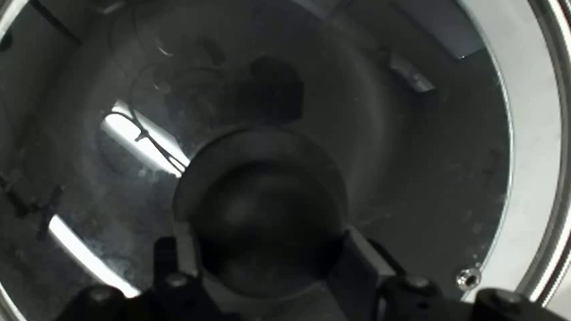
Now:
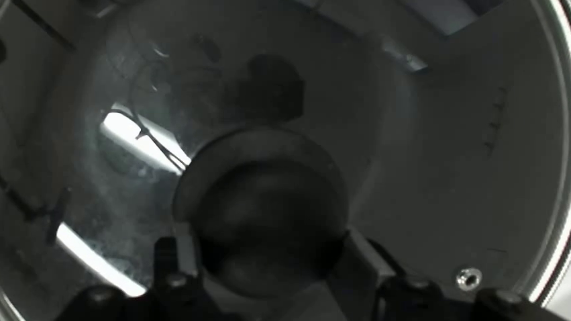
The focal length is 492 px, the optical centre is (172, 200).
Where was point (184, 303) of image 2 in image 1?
on the gripper
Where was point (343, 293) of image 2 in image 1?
on the gripper
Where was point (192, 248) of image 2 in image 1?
on the gripper
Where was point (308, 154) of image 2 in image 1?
moved
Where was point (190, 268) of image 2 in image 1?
on the gripper
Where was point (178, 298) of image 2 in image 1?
on the gripper
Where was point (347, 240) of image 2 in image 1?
on the gripper
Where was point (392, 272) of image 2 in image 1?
on the gripper
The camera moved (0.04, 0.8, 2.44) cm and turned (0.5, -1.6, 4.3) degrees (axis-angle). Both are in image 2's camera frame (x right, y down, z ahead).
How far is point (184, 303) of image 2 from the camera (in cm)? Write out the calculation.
Match in image 1: it moves with the camera, so can't triangulate
Estimated depth ≈ 11.6 cm
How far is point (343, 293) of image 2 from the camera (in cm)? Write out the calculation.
Match in image 1: it moves with the camera, so can't triangulate
Estimated depth ≈ 15.5 cm
